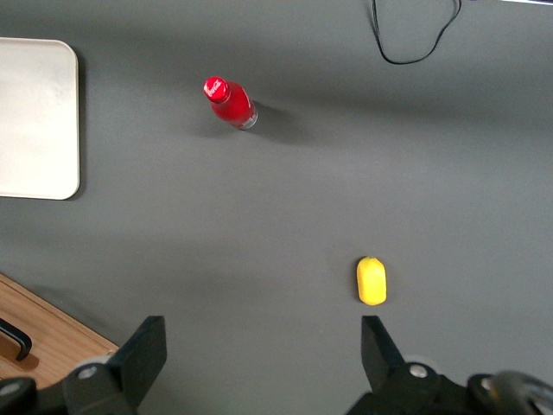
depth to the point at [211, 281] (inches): 23.9
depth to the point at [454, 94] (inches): 21.8
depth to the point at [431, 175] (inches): 22.5
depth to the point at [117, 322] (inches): 24.4
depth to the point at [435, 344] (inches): 24.2
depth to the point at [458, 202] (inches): 22.7
